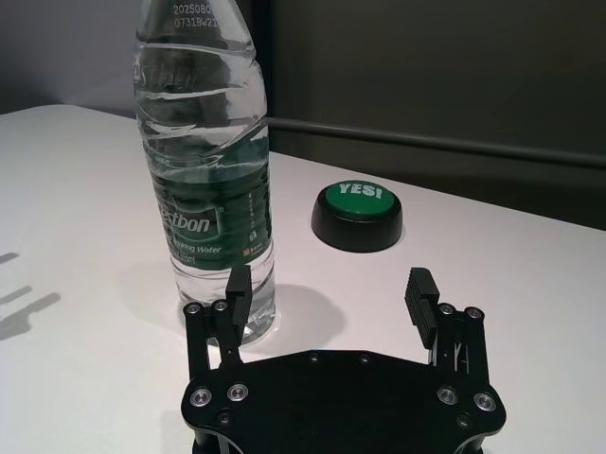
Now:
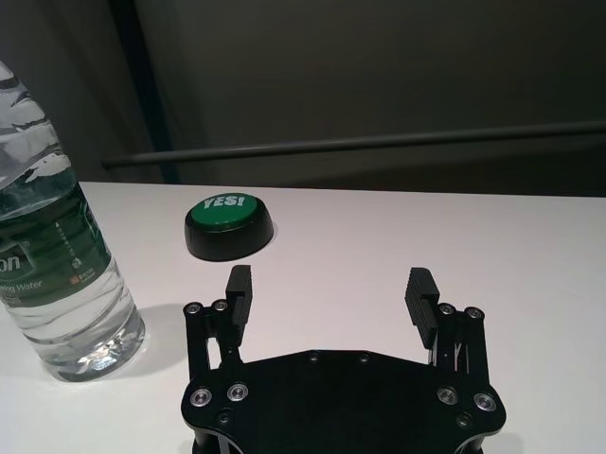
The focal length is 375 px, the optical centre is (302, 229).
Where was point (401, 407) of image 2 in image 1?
on the gripper
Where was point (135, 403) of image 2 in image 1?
hidden
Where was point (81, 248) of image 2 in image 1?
[259, 222]
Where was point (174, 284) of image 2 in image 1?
[301, 265]
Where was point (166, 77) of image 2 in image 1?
[285, 42]
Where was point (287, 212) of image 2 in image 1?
[412, 211]
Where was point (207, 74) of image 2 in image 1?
[328, 46]
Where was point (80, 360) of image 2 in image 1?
hidden
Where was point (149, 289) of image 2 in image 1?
[275, 265]
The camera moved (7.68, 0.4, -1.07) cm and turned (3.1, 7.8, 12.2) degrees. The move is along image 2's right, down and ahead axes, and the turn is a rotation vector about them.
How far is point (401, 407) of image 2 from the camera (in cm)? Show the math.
Same point in image 1: it moves with the camera, so can't triangulate
Estimated depth ≈ 10.2 cm
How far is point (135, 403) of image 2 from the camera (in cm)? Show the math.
Same point in image 1: hidden, so can't triangulate
Estimated depth ≈ 22.8 cm
